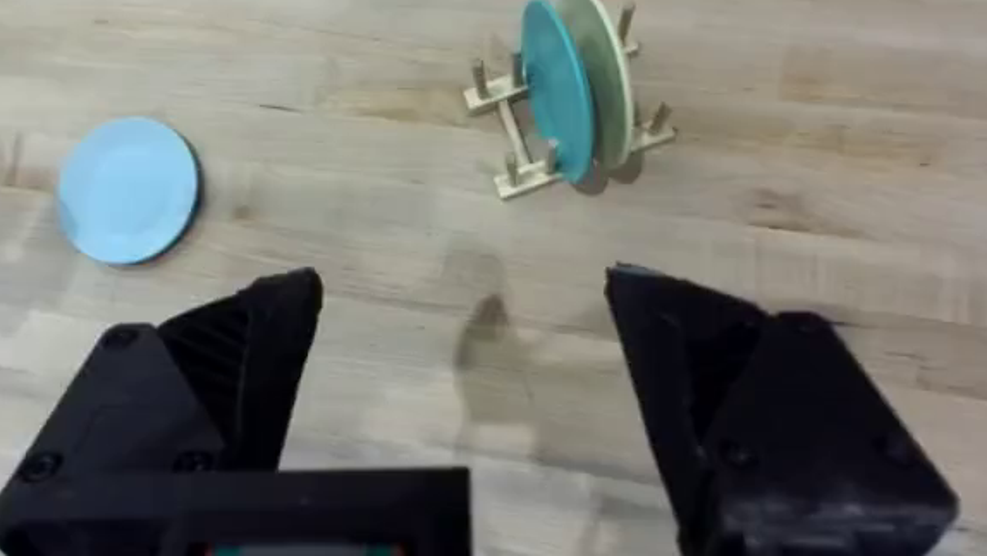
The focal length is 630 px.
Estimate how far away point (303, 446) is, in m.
0.444
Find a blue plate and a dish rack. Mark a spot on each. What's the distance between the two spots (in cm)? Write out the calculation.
Blue plate: pixel (128, 190), depth: about 48.6 cm
Dish rack: pixel (497, 95), depth: about 44.8 cm
Gap across the image: about 29.1 cm
Depth gap = 48.6 - 44.8 = 3.8 cm
Straight-line distance = sqrt(gap across the image^2 + depth gap^2) = sqrt(29.1^2 + 3.8^2) = 29.3 cm
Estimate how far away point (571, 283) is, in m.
0.438
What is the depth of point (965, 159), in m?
0.418
